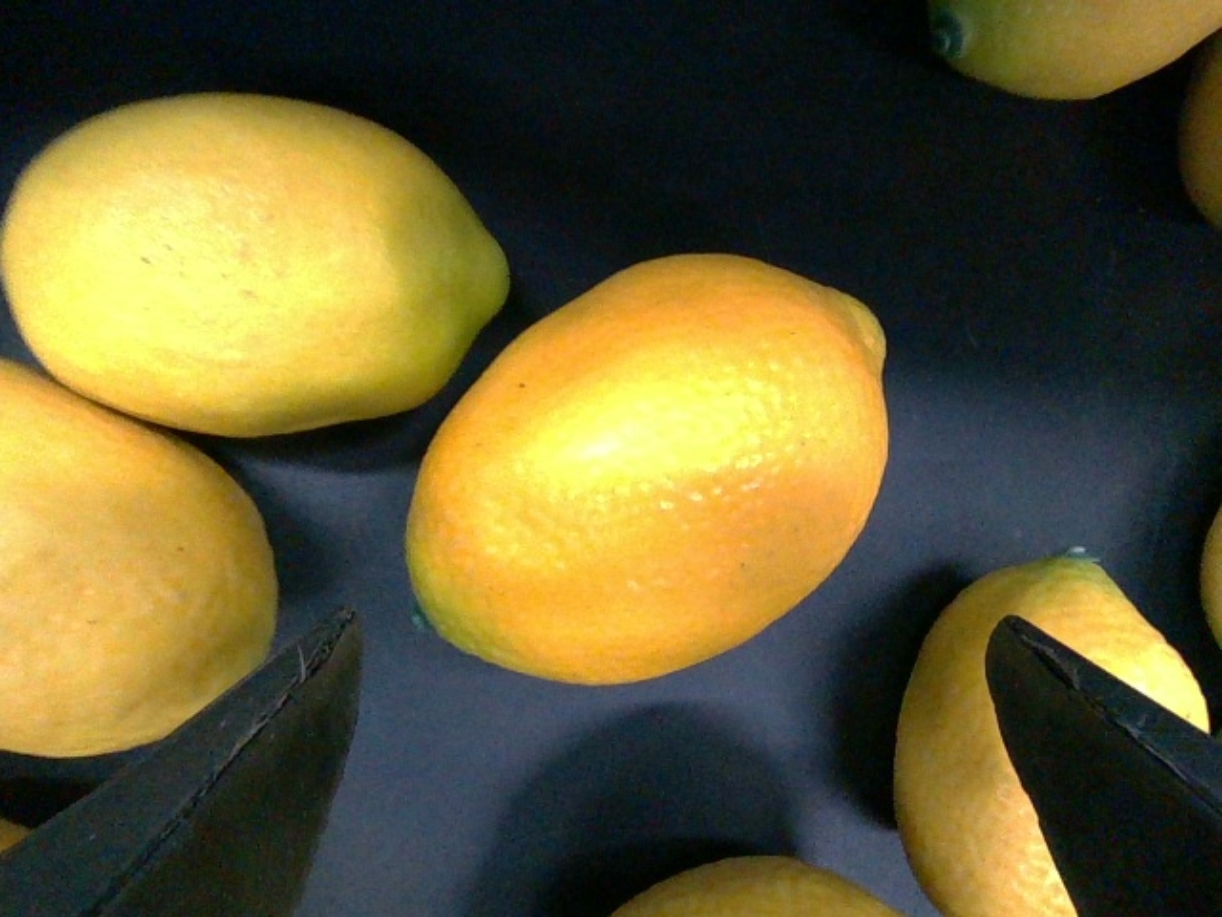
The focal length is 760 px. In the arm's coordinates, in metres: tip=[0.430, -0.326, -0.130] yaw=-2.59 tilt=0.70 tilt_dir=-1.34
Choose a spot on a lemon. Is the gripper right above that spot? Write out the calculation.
Lemon: at (652, 470)
Where the gripper would land: (642, 630)
Error right in the image: about -0.002 m
Error up in the image: about 0.022 m
Image right, in the arm's axes = (cos(yaw), sin(yaw)) = (cos(-2.59), sin(-2.59)) = (-0.852, -0.524)
Image up, in the arm's axes = (-sin(yaw), cos(yaw)) = (0.524, -0.852)
Move = error right * image right + error up * image up = -0.002 * (-0.852, -0.524) + 0.022 * (0.524, -0.852) = (0.013, -0.018) m
Target = tip + move = (0.430, -0.326) + (0.013, -0.018) = (0.443, -0.344) m
Length of the move = sqrt(0.013^2 + (-0.018)^2) = 0.022 m
Lined up (within 0.02 m)? 0.022 >= 0.02, so no
